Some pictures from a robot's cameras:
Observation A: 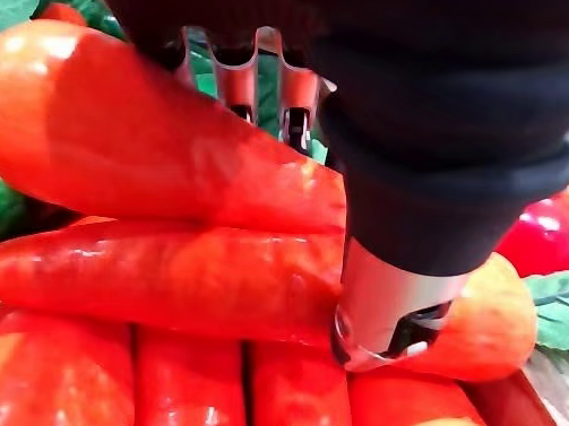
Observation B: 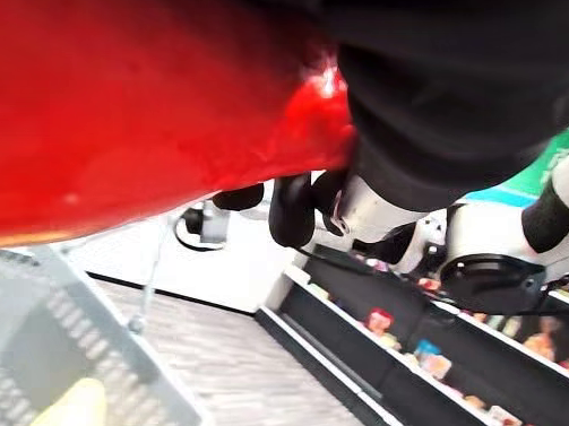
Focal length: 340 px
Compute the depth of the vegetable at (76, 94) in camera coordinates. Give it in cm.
5.6 cm
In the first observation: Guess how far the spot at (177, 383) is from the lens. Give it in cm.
10.2 cm
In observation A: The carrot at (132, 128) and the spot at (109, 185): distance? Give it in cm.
1.8 cm
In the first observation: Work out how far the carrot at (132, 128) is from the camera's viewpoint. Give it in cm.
9.3 cm
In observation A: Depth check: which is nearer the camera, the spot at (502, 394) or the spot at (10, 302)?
the spot at (10, 302)
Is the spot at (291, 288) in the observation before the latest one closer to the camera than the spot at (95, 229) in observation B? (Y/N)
N
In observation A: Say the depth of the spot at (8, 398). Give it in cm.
7.8 cm
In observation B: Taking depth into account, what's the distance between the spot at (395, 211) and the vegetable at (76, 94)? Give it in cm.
12.2 cm
